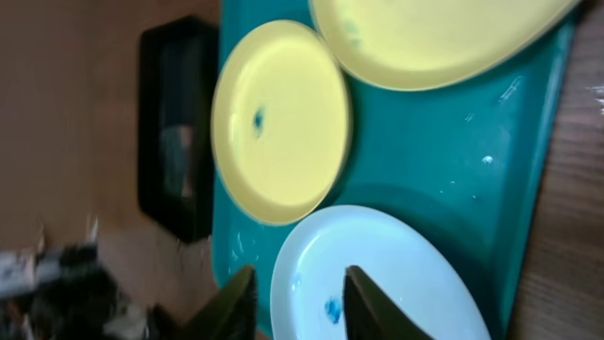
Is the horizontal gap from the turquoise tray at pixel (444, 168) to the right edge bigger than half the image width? no
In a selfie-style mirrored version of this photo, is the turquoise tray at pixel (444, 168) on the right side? no
